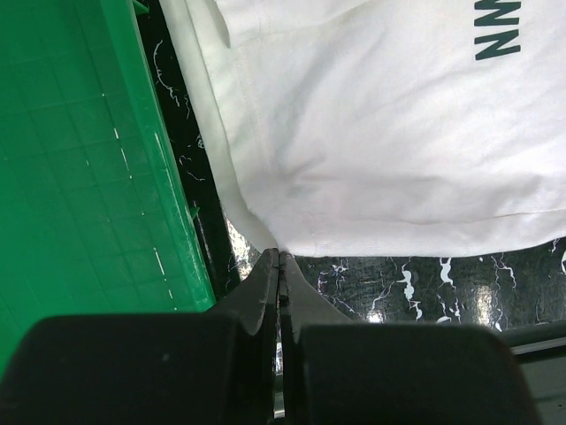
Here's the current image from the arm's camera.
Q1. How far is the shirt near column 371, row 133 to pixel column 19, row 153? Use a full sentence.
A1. The straight-line distance between the shirt near column 371, row 133 and pixel column 19, row 153 is 24.0 cm.

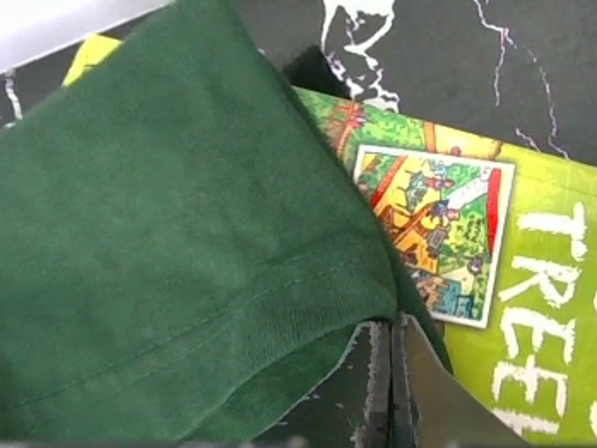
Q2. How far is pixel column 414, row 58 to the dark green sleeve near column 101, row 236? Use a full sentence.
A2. The straight-line distance between pixel column 414, row 58 and the dark green sleeve near column 101, row 236 is 9.6 cm.

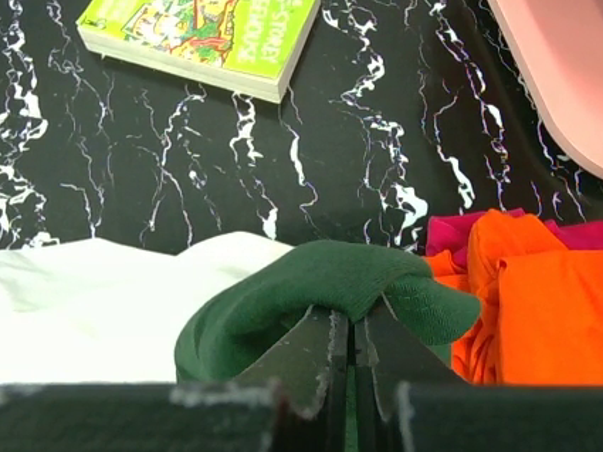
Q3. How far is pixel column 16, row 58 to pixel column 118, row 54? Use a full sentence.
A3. The straight-line distance between pixel column 16, row 58 and pixel column 118, row 54 is 9.8 cm.

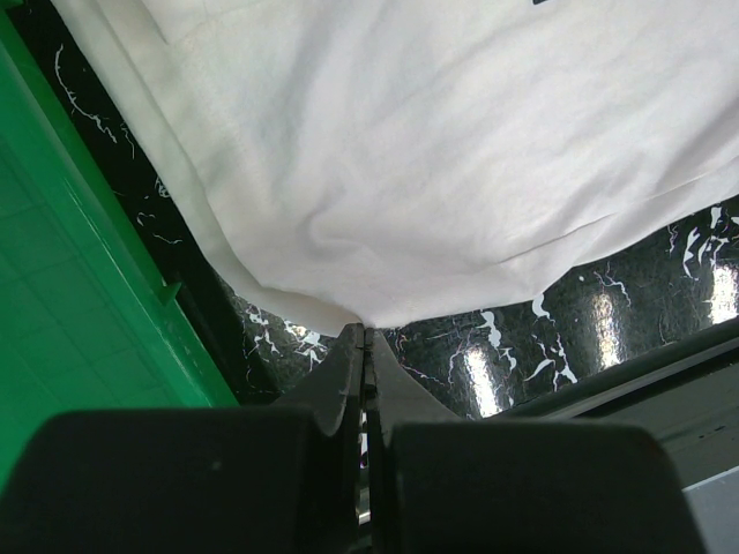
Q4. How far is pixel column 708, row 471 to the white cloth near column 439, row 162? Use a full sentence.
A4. The straight-line distance between pixel column 708, row 471 and the white cloth near column 439, row 162 is 37.2 cm.

